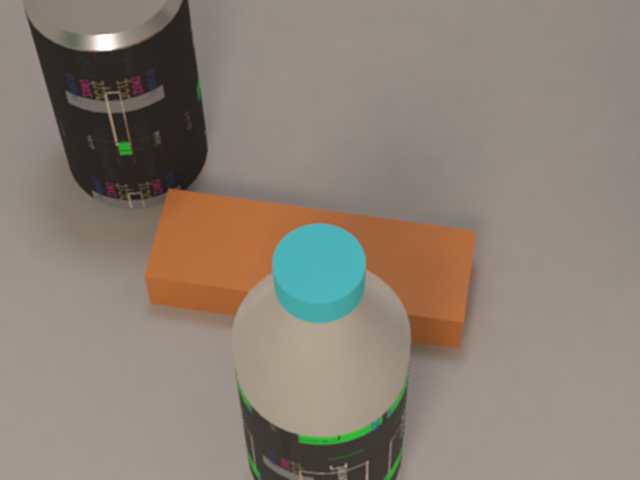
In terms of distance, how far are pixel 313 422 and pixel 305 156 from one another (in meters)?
0.217

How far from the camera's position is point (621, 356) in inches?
24.65

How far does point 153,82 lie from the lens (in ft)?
1.955

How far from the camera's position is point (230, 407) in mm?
616

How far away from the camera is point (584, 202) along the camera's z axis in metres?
0.669

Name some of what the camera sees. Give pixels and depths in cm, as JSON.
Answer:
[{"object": "bottle", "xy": [322, 364], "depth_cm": 47.9}]

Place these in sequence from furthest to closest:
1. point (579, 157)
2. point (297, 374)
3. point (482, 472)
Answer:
1. point (579, 157)
2. point (482, 472)
3. point (297, 374)

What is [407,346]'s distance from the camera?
50.1 cm

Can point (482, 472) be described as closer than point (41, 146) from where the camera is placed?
Yes

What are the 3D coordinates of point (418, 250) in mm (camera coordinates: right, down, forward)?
(43, 5, 628)

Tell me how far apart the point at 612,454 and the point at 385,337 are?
0.160 m

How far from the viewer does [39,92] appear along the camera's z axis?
2.323 ft

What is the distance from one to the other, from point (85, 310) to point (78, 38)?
13.3cm

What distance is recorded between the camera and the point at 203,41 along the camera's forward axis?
724mm

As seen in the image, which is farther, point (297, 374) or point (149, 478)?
point (149, 478)

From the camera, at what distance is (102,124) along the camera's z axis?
0.611 m

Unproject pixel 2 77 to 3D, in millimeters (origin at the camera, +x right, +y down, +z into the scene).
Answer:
(-157, -80, 713)
